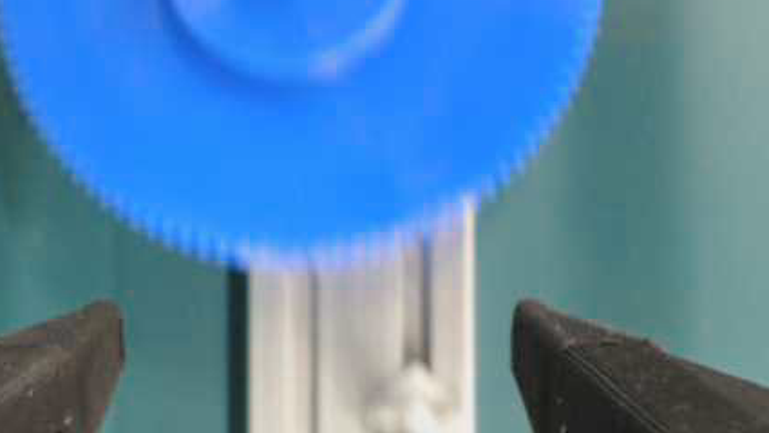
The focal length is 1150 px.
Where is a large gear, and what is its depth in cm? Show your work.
Location: (299, 95)
Edges: (9, 61), (585, 61)
Apparent size = 585 - 9 = 576 px
Real size ≈ 14.5 cm
Depth = focal length · real size / apparent size = 1150 · 14.5 / 576 = 28.9 cm
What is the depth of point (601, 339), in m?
0.139
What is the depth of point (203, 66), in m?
0.286
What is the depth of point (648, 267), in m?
0.324
